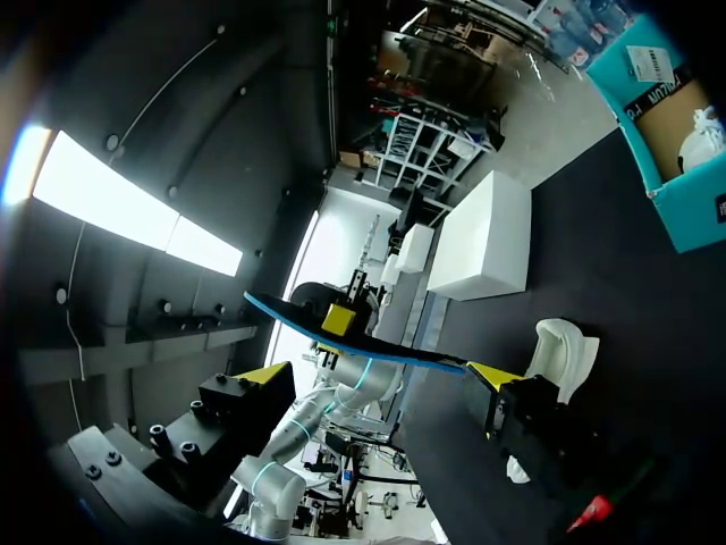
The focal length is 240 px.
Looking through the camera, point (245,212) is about 135.7 in away.
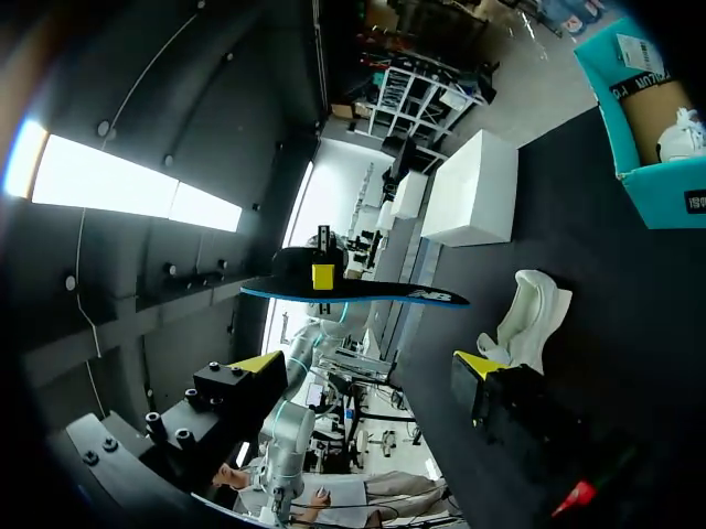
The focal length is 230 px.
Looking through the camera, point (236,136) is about 106.1 in away.
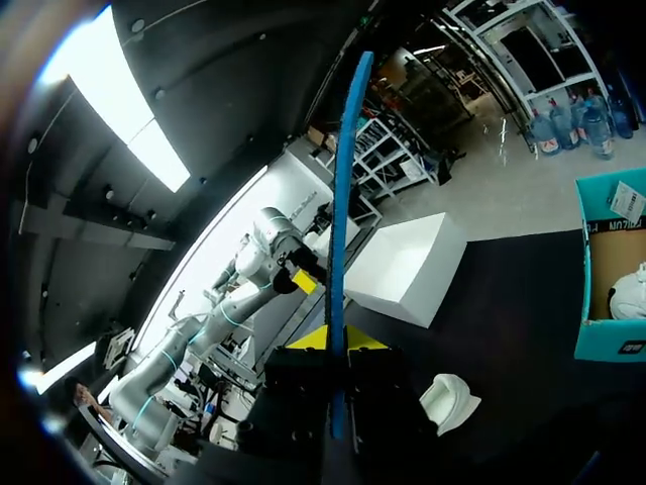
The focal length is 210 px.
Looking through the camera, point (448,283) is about 21.3 in away.
